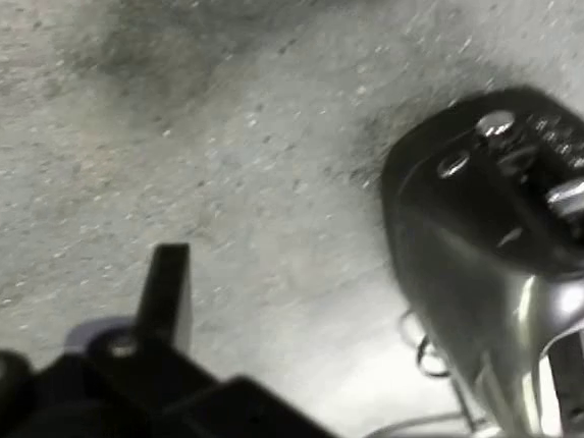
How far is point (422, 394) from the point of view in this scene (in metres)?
0.754

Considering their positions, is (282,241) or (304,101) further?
(282,241)

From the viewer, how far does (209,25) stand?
48.2 centimetres

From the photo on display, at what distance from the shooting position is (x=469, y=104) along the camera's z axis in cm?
56.1

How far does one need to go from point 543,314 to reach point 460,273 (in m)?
0.065

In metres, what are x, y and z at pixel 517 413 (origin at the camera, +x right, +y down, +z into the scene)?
(0.157, 0.136, 0.541)

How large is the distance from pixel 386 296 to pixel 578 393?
7.55 inches

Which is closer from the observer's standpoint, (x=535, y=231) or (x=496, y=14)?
(x=535, y=231)

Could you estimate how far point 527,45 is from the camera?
556 millimetres

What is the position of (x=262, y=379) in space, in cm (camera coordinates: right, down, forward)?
(-2.8, 14.5, 68.4)

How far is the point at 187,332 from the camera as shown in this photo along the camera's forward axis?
0.445 ft

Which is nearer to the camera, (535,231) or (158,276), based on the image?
(158,276)

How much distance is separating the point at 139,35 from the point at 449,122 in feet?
0.755

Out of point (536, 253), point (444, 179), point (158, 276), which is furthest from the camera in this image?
point (444, 179)

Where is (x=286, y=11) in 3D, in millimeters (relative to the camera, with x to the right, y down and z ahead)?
(-4, -138, 491)

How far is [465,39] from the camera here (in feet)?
1.765

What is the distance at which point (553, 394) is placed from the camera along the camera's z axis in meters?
0.509

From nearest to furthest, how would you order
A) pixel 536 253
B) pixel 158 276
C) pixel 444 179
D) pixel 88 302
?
pixel 158 276
pixel 536 253
pixel 444 179
pixel 88 302

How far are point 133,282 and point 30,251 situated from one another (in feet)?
0.275

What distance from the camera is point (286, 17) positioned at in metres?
0.493

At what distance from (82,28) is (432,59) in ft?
0.808

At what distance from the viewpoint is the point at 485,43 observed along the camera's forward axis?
54.5 cm

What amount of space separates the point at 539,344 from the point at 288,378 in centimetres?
27.2
